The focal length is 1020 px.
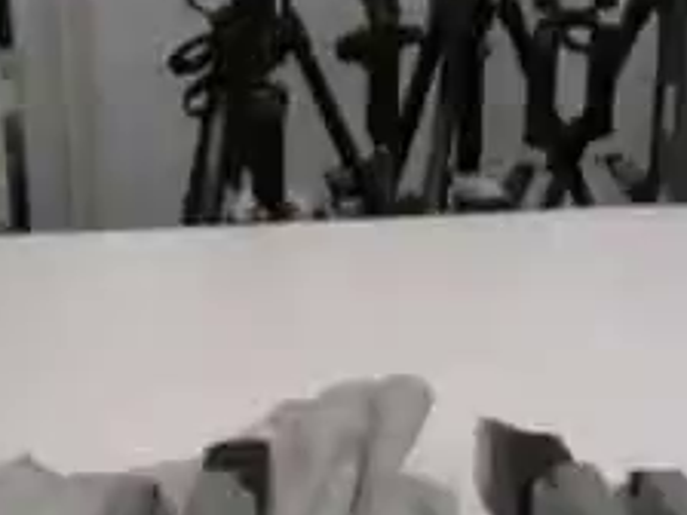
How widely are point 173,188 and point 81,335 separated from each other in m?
1.136

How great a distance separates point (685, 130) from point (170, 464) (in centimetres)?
105.6

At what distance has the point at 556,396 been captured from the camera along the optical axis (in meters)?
0.420

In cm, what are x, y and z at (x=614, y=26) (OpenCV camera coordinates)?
(36.1, -30.7, 133.8)

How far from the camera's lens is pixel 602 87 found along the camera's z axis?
4.512 ft

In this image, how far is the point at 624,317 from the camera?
498 mm

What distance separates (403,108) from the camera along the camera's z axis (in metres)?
1.217

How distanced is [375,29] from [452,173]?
0.213 m

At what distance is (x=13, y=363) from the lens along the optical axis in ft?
1.505

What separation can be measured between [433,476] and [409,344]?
0.115m

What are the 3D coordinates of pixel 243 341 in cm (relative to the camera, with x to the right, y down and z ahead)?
(-4.6, 3.9, 47.8)

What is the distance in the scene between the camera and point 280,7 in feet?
3.304

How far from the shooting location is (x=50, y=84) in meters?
1.335

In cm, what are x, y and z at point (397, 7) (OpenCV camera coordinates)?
(6.1, -28.1, 114.0)

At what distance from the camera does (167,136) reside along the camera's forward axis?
1.580 m

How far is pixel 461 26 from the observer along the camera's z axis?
3.861 feet

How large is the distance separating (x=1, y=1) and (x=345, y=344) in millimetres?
531
